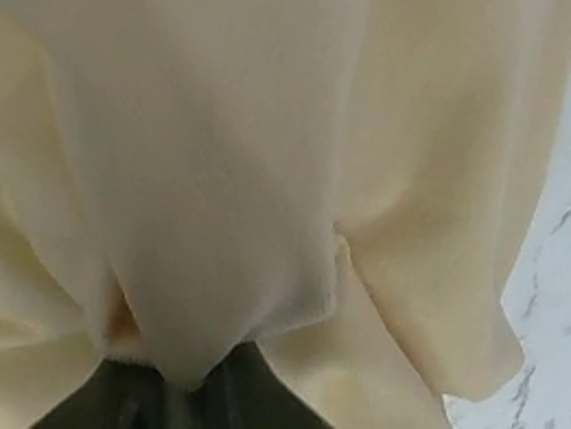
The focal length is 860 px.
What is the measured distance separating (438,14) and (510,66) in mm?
18

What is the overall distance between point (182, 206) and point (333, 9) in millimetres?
44

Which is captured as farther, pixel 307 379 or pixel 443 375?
pixel 443 375

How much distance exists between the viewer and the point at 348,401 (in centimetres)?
16.8

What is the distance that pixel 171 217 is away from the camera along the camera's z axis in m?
0.123

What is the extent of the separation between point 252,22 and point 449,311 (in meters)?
0.079

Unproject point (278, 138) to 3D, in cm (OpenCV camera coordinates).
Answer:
(-0.1, -1.1, 13.1)

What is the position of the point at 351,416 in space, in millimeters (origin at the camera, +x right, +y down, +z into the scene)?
(13, 40, 171)

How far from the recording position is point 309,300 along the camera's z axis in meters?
0.135

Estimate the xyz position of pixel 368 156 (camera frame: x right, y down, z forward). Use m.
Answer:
(0.016, -0.011, 0.171)

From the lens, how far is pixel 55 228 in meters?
0.132

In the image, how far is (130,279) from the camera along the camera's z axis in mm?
122

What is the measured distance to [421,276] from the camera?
178 mm

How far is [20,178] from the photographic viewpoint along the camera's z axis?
0.438 feet

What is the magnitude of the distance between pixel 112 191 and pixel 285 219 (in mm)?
26

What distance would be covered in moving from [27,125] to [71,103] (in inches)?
0.56

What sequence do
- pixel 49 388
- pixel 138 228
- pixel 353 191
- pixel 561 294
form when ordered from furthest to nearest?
pixel 561 294 > pixel 353 191 > pixel 49 388 > pixel 138 228

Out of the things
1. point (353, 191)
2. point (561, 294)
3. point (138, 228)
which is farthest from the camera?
point (561, 294)

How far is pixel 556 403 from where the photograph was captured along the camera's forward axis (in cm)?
30.9

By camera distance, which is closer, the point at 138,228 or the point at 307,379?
the point at 138,228

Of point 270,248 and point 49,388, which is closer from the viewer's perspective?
point 270,248

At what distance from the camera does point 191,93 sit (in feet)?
0.413

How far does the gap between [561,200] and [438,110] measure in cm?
10.9
